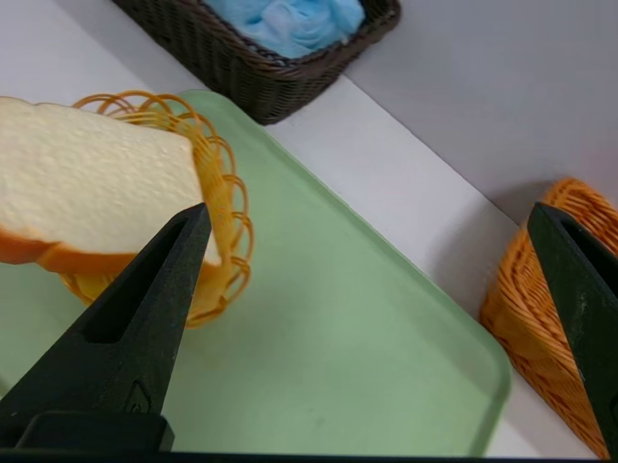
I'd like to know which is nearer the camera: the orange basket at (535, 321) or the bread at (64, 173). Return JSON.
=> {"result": "bread"}
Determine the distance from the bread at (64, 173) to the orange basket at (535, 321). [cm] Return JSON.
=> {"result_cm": 30}
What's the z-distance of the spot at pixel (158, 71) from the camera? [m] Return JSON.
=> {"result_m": 0.40}
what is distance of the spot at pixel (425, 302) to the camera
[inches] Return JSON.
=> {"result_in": 14}
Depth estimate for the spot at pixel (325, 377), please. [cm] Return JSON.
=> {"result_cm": 30}
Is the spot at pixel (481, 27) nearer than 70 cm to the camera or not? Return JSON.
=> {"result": true}
